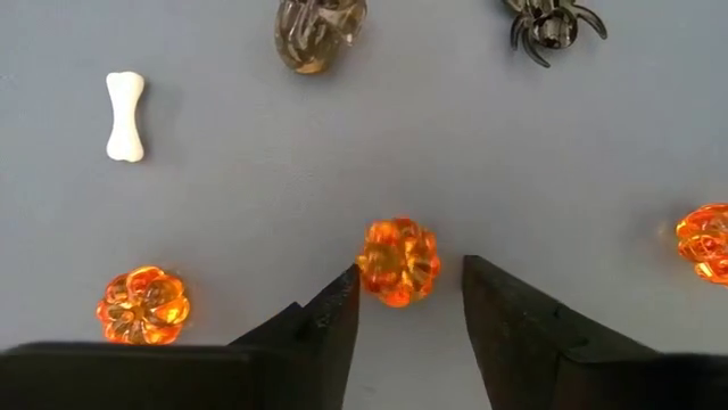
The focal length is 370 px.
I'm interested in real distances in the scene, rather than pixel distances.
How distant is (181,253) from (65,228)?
3.6 centimetres

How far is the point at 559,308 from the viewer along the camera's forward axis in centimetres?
7.2

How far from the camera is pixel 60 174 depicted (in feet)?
0.355

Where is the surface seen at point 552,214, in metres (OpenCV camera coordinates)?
(0.054, 0.002, 0.107)

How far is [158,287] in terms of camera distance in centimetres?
10.3

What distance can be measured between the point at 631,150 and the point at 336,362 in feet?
0.330

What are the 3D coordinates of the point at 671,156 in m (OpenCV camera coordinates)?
(0.088, -0.015, 0.105)

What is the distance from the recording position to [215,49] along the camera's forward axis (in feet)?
0.346

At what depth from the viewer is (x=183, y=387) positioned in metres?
0.036

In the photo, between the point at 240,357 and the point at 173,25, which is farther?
the point at 173,25

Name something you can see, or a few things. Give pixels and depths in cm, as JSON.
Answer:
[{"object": "orange pumpkin", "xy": [398, 261], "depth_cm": 9.7}]

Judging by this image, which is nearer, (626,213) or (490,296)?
(490,296)

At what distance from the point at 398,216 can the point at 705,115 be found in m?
0.093

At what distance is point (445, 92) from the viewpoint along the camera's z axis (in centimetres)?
10.5

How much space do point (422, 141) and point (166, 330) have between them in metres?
0.089

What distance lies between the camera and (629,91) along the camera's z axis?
0.343 feet

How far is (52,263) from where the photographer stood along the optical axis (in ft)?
0.360

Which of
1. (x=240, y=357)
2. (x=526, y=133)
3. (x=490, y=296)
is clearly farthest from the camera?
(x=526, y=133)
